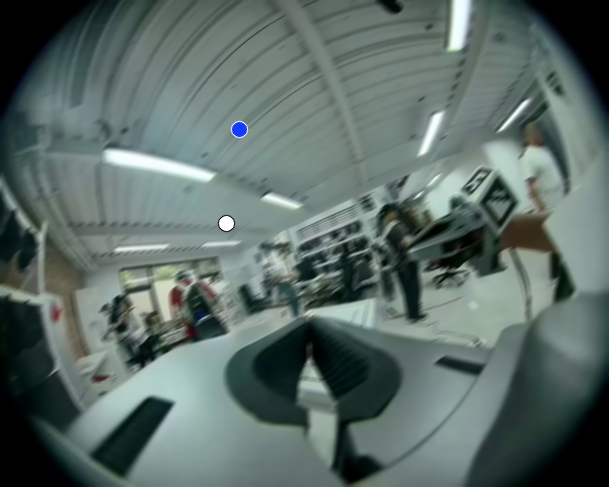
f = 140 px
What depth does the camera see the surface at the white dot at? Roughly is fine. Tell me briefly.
Roughly 3.8 meters.

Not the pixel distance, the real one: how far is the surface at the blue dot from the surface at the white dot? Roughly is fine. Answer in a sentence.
I get 2.9 meters.

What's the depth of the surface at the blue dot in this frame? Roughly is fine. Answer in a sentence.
That's 1.4 meters.

